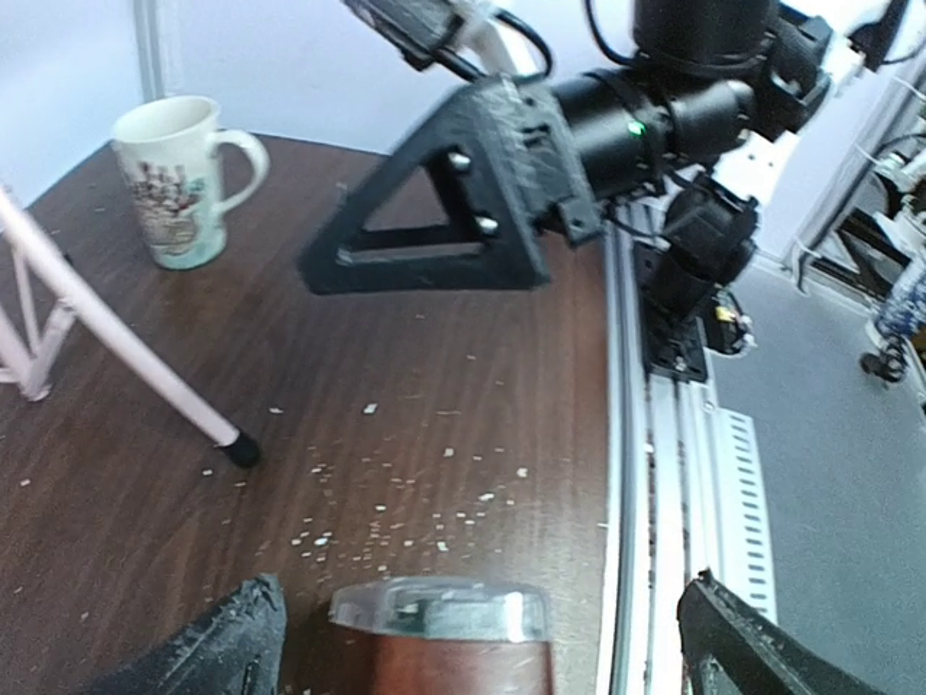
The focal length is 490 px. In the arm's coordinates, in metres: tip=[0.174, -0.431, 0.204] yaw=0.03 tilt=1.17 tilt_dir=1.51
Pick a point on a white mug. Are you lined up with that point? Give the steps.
White mug: pixel (168, 138)
Going straight down, the gripper lands at: (419, 677)
Offset right in the image: about -0.228 m
Offset up in the image: about 0.290 m
Image right, in the arm's axes = (cos(yaw), sin(yaw)) = (cos(0.03), sin(0.03)) = (1.000, 0.030)
Image up, in the arm's axes = (-sin(yaw), cos(yaw)) = (-0.030, 1.000)
Move = offset right * image right + offset up * image up = -0.228 * (1.000, 0.030) + 0.290 * (-0.030, 1.000) = (-0.237, 0.283) m
New position = tip + move = (0.174, -0.431) + (-0.237, 0.283) = (-0.063, -0.148) m
Distance to move = sqrt((-0.237)^2 + 0.283^2) = 0.369 m
Lined up (within 0.02 m)? 0.369 >= 0.02, so no
